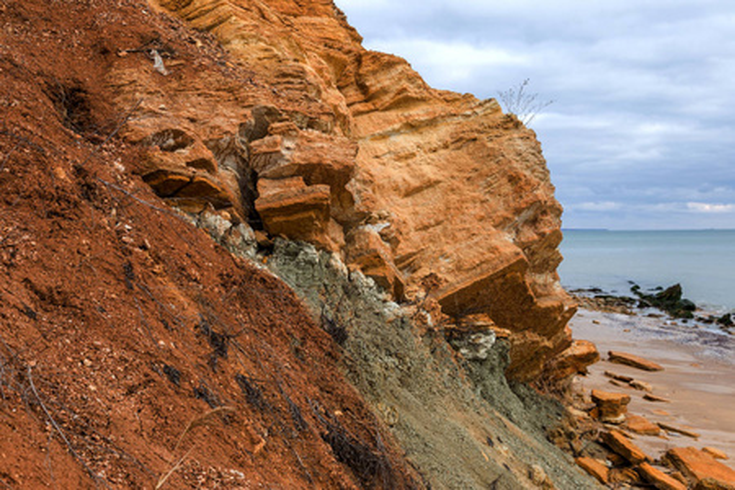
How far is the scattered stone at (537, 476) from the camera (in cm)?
584.0
